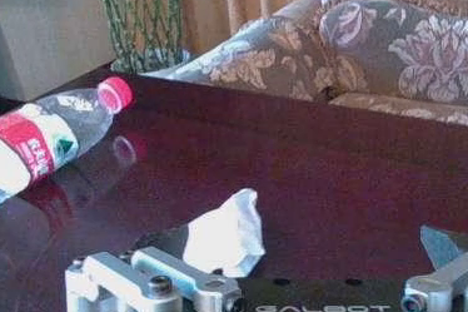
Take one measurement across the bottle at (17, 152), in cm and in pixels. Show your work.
Real span ≈ 6.3 cm
Endpoints: (1, 115), (31, 184)
Apparent span = sqrt((31 - 1)^2 + (184 - 115)^2) = 75 px
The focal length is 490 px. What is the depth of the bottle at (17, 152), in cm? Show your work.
Distance from the camera = focal length * real span / apparent span = 490 * 6.3 / 75 = 41.2 cm
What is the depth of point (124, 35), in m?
2.022
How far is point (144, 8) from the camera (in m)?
2.016
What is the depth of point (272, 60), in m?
1.321
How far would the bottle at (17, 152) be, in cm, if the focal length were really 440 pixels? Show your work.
Distance from the camera = focal length * real span / apparent span = 440 * 6.3 / 75 = 37.0 cm
